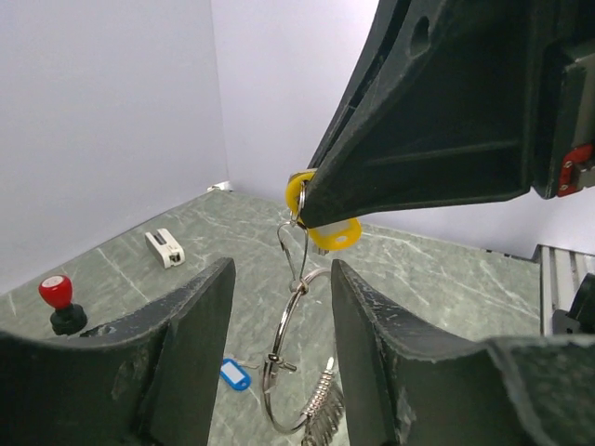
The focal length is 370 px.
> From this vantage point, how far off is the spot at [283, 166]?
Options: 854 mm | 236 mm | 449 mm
854 mm
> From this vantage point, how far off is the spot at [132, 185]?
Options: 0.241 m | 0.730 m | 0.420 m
0.730 m
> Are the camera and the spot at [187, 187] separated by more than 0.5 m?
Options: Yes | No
Yes
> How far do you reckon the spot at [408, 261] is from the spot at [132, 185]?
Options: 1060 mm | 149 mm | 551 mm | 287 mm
551 mm
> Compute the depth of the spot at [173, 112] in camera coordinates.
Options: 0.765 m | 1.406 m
0.765 m
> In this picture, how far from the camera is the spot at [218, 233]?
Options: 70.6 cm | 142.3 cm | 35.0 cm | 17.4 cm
70.6 cm
